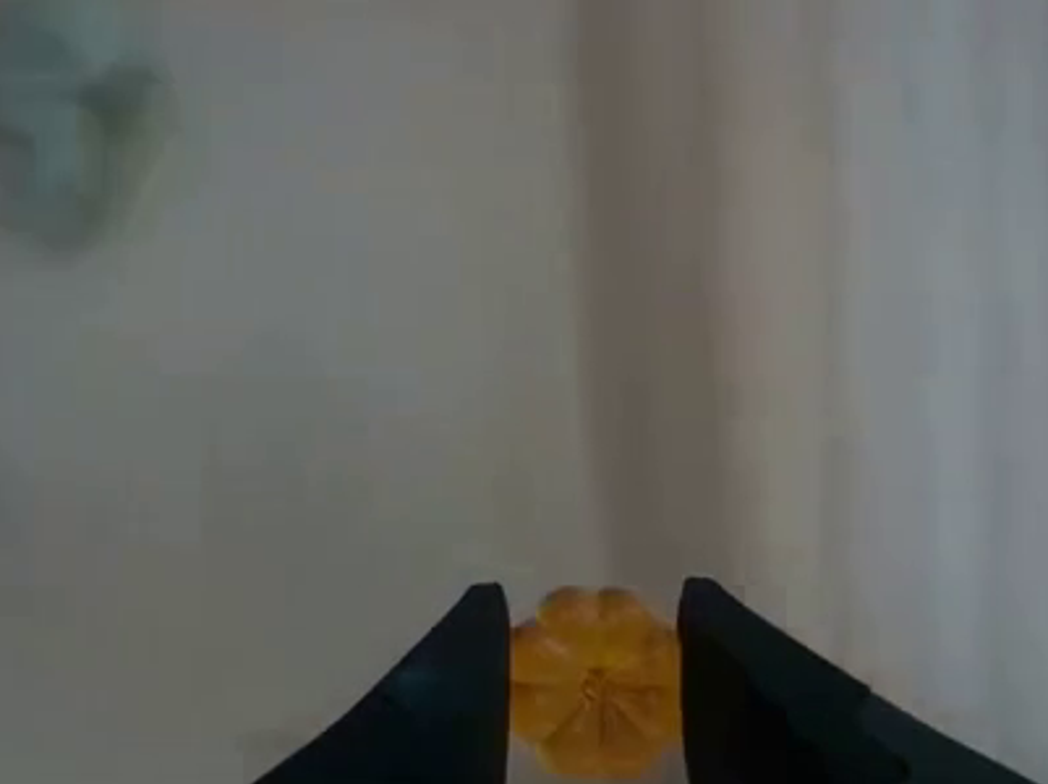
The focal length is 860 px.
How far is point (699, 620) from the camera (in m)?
0.093
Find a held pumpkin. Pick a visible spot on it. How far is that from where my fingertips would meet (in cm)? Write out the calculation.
Where the fingertips would meet: at (585, 620), depth ≈ 10.9 cm
Held pumpkin: at (591, 686), depth ≈ 10.1 cm
Forward = object depth - fingertip depth = 10.1 - 10.9 = -0.8 cm
Right of the fingertips ≈ 0.0 cm
Down from the fingertips ≈ 0.6 cm
Total distance = √(forward² + right² + down²) = √((-0.8)² + 0.0² + 0.6²) = 1.0 cm
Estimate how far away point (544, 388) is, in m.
0.147
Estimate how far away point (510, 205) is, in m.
0.143
